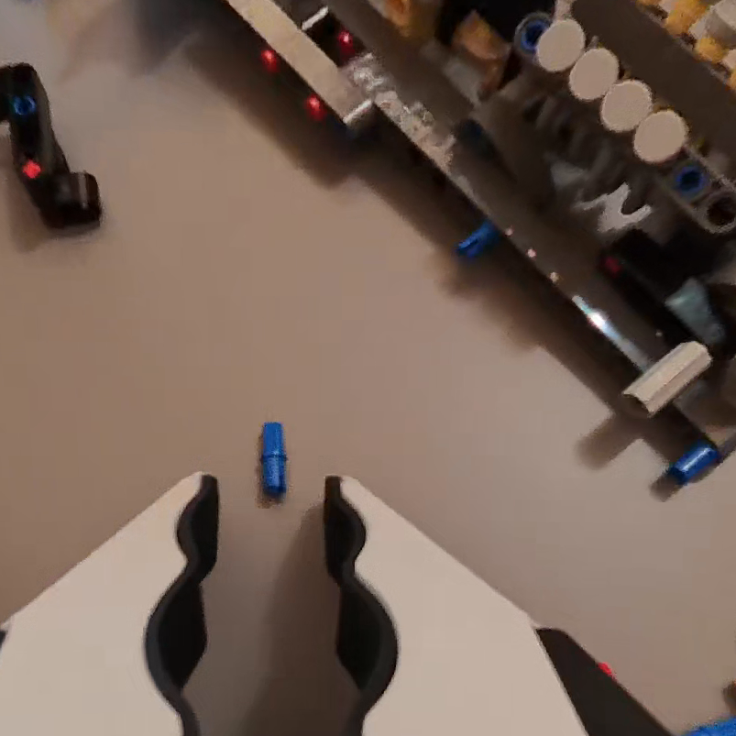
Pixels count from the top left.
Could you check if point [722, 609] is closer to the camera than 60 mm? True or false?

False.

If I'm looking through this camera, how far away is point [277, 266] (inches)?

About 7.1 in.

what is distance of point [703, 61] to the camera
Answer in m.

About 0.161 m.

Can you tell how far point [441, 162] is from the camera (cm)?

About 17.9 cm.

